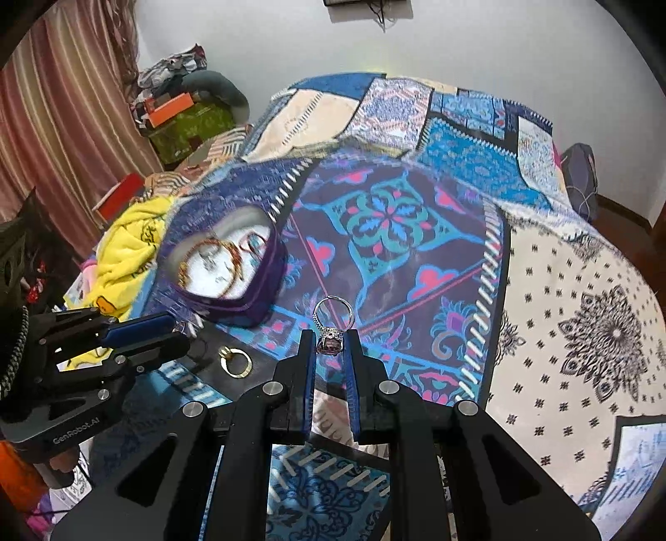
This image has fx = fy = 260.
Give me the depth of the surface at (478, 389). Approx. 0.131 meters
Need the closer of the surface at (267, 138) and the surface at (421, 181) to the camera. The surface at (421, 181)
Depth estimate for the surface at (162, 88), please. Approx. 0.985 meters
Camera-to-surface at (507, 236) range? Approx. 0.173 meters
